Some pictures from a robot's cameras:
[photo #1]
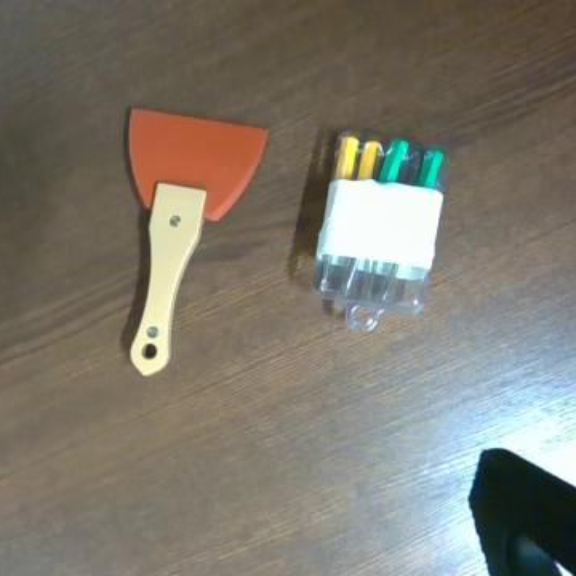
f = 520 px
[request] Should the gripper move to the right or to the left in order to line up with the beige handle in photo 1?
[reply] left
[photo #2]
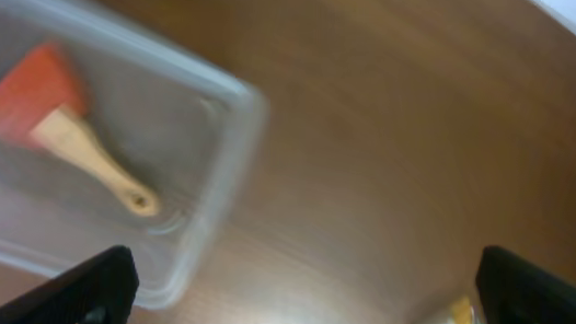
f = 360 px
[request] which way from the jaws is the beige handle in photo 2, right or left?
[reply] left
